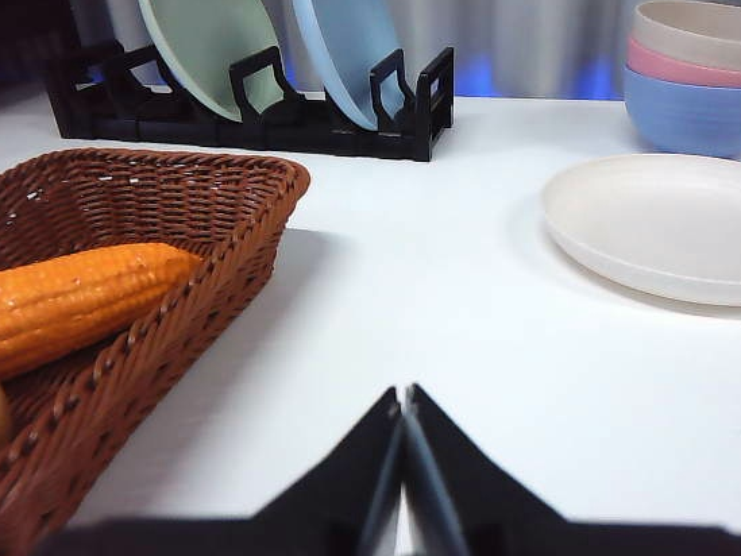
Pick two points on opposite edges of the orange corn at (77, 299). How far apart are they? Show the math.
Actual span ≈ 4.6 cm
Edges: (64, 255), (91, 342)
Span in the image = √((91 - 64)² + (342 - 255)²) = 91 px
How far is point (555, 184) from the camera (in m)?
0.449
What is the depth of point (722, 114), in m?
0.483
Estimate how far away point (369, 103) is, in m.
0.591
